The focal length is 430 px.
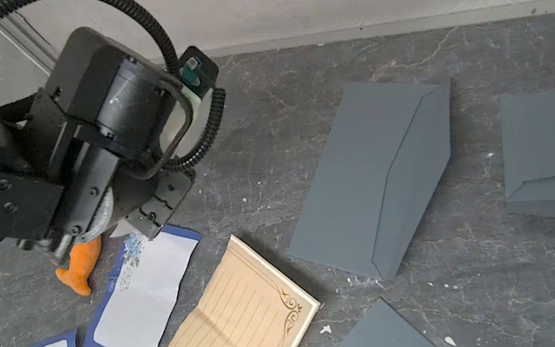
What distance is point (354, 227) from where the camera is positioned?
18.31 inches

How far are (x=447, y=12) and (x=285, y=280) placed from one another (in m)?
0.366

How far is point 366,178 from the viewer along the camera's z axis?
485mm

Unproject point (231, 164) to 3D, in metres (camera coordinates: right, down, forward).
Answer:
(-0.064, -0.009, 0.574)

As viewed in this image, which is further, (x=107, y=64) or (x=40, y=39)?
(x=40, y=39)

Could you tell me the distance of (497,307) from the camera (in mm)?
378

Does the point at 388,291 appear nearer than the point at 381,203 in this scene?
Yes

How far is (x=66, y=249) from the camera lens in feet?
0.844

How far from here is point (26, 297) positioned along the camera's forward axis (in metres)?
0.610

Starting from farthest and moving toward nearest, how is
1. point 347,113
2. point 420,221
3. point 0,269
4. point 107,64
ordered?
point 0,269 → point 347,113 → point 420,221 → point 107,64

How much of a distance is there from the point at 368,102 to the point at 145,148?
1.094ft

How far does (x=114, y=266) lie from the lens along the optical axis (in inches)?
22.44

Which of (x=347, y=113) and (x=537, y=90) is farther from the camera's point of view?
(x=347, y=113)

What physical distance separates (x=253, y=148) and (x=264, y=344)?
0.237 meters

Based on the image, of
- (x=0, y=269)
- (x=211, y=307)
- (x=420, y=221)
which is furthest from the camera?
(x=0, y=269)

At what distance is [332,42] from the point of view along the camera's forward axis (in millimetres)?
605

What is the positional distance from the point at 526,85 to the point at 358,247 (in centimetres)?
22.8

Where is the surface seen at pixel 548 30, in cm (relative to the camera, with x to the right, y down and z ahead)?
(28.1, -13.5, 48.9)

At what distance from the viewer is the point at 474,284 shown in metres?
0.394

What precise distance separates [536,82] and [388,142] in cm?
15.1

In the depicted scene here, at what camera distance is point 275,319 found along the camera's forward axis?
0.438 m

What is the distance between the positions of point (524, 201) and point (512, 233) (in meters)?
0.031

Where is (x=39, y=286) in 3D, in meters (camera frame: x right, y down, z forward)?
(-0.355, 0.157, 0.609)
